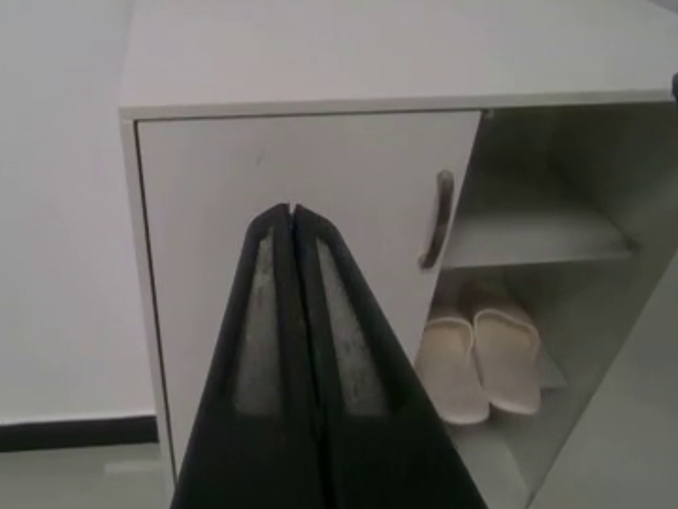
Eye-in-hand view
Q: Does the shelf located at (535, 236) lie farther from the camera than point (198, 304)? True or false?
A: true
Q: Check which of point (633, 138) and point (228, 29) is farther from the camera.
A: Point (633, 138), it's more distant.
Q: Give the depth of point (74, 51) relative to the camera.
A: Looks like 0.520 metres.
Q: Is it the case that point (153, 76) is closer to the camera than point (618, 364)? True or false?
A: true
